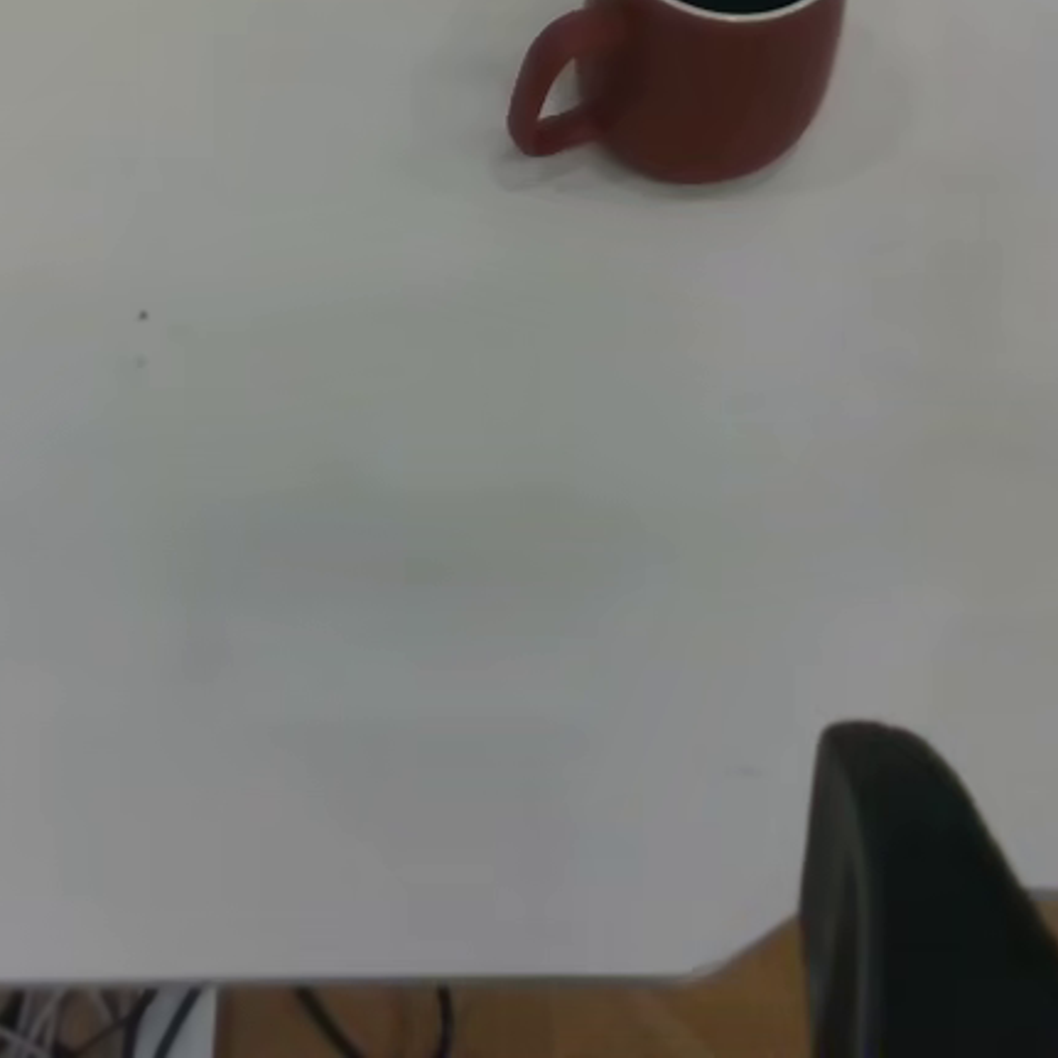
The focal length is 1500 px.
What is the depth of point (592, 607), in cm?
49.8
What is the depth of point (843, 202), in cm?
57.0
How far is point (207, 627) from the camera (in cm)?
49.7
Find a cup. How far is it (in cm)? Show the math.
Location: (725, 65)
Edge pixels: (586, 0), (836, 51)
Apparent size = √((836 − 586)² + (51 − 0)²) = 255 px
Real size ≈ 8.9 cm
Depth = focal length × real size ÷ apparent size = 1500 × 8.9 ÷ 255 = 52.4 cm
